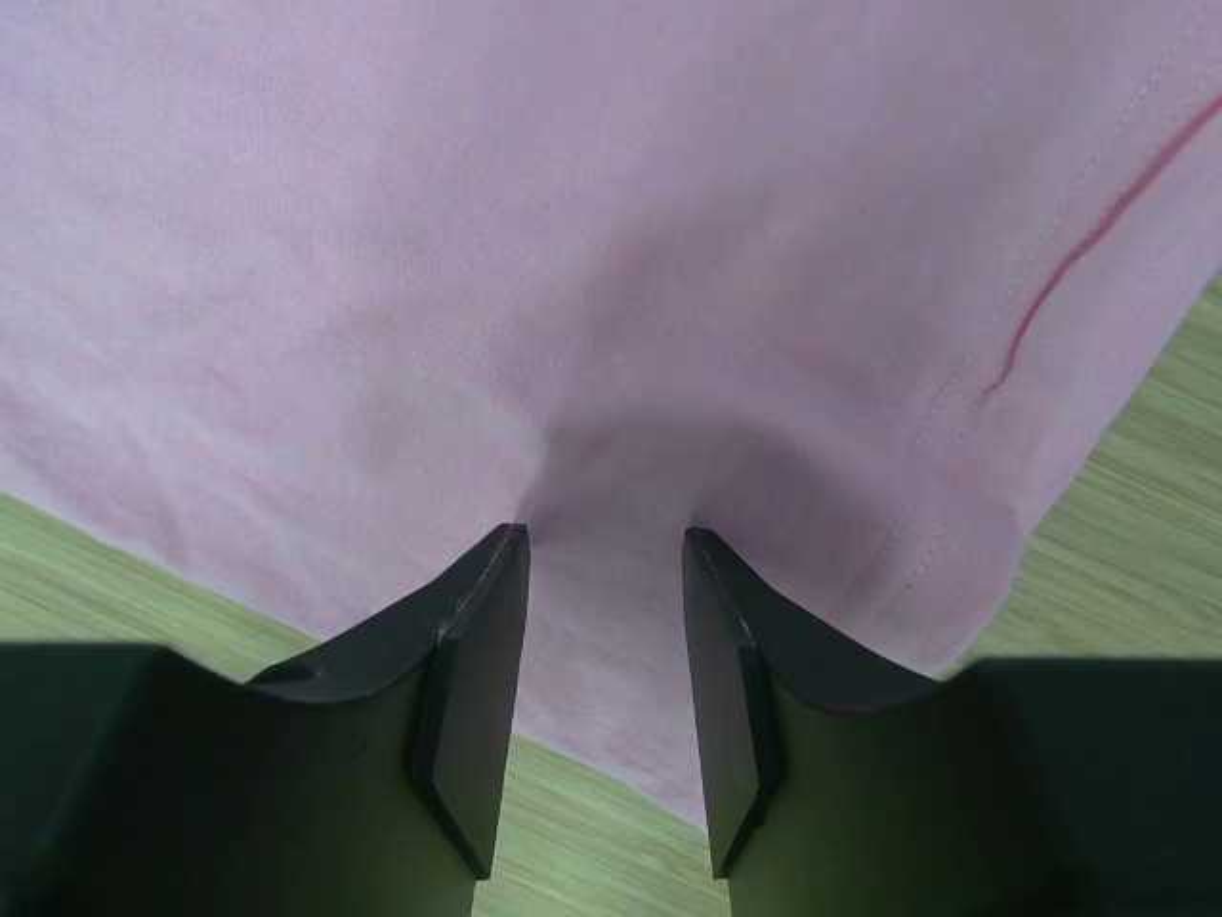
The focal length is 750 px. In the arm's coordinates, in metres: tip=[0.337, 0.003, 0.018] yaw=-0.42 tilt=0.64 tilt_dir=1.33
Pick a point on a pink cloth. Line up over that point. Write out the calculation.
Pink cloth: at (375, 281)
Spot straight below the gripper: (604, 535)
Error right in the picture ~ -0.046 m
Error up in the picture ~ 0.051 m
Picture right, in the arm's axes = (cos(yaw), sin(yaw)) = (cos(-0.42), sin(-0.42)) = (0.913, -0.408)
Picture up, in the arm's axes = (-sin(yaw), cos(yaw)) = (0.408, 0.913)
Move = error right * picture right + error up * picture up = -0.046 * (0.913, -0.408) + 0.051 * (0.408, 0.913) = (-0.021, 0.065) m
Target = tip + move = (0.337, 0.003) + (-0.021, 0.065) = (0.316, 0.068) m
Length of the move = sqrt((-0.021)**2 + 0.065**2) = 0.068 m
Lined up already (within 0.02 m)? 0.068 >= 0.02, so no
